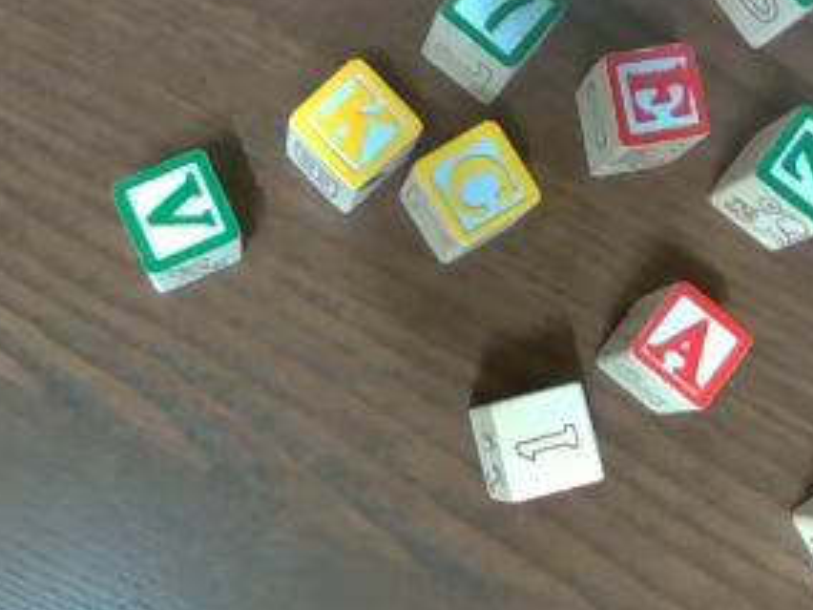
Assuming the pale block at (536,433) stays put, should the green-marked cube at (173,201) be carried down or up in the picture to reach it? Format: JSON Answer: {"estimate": "down"}
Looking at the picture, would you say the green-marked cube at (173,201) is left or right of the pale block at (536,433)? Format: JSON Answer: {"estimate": "left"}
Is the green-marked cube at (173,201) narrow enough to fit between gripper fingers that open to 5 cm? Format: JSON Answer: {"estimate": true}
